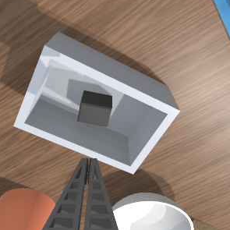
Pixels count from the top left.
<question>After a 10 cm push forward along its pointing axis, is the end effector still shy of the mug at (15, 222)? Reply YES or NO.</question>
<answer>NO</answer>
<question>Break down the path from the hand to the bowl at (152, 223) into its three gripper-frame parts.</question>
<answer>7.7 cm right; 20.4 cm down; 10.2 cm forward</answer>
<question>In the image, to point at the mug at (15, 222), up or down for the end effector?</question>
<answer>down</answer>
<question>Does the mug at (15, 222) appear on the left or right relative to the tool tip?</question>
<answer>left</answer>
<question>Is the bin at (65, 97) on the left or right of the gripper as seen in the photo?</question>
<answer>left</answer>
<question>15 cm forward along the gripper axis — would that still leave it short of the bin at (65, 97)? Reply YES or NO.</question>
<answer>NO</answer>
